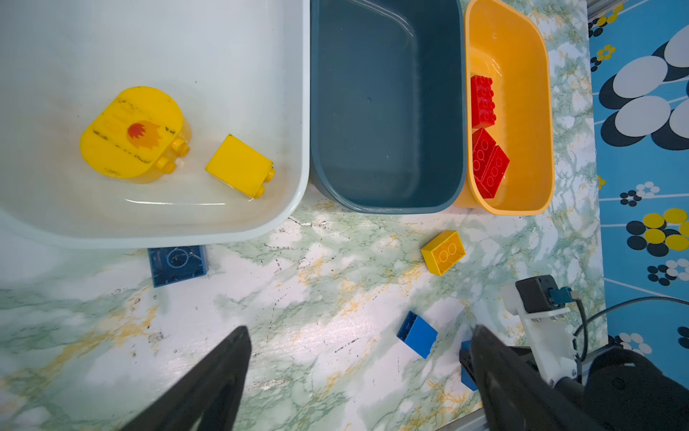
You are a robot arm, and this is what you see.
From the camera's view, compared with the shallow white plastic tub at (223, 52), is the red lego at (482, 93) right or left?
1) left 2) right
2

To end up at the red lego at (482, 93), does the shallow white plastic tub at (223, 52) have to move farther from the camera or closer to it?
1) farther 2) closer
1

